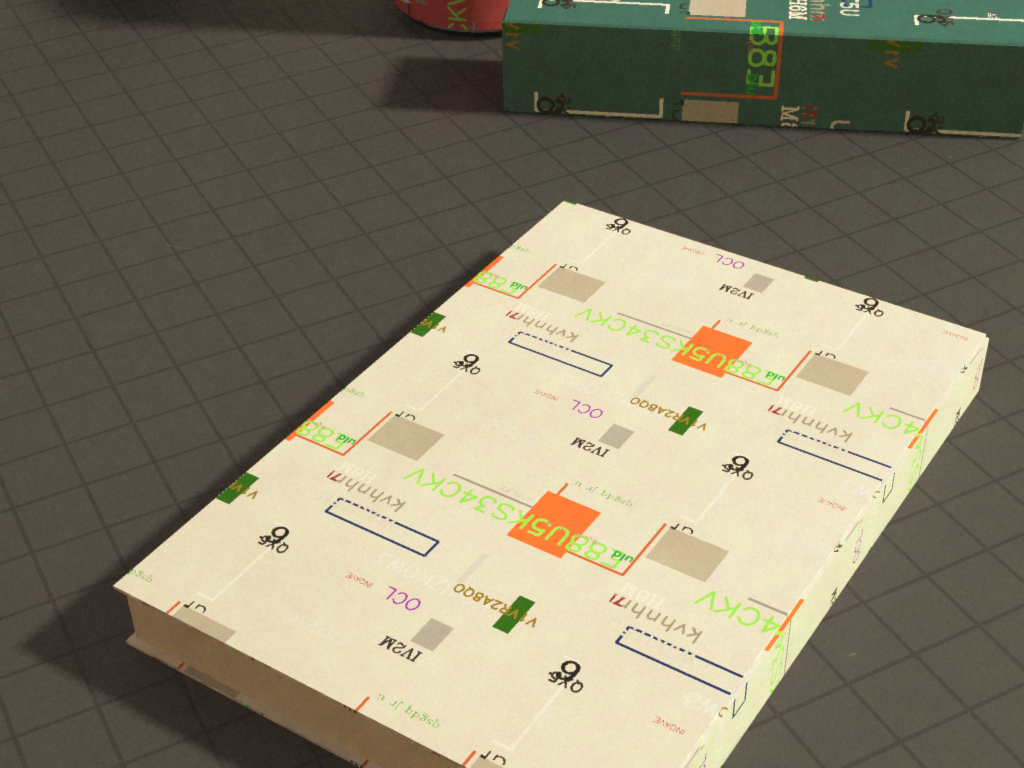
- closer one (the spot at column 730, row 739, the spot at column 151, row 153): The spot at column 730, row 739.
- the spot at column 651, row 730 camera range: 34 cm.
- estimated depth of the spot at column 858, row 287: 50 cm.
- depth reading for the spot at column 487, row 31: 64 cm.
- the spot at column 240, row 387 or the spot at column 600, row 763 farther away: The spot at column 240, row 387.
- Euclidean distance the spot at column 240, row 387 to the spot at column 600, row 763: 18 cm.
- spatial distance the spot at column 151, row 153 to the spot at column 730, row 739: 32 cm.
